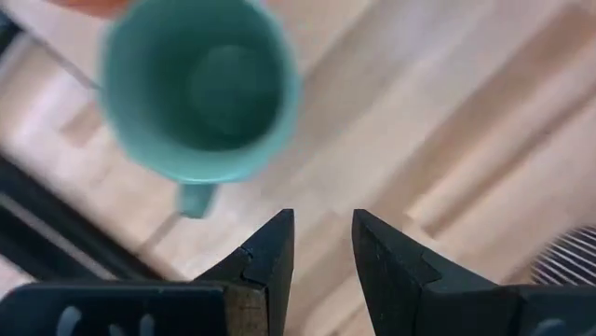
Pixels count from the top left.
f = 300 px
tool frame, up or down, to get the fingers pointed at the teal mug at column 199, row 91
up

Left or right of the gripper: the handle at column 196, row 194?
left

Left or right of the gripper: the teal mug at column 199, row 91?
left

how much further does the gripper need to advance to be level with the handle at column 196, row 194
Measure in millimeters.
50

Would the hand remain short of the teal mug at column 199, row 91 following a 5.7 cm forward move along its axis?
Yes

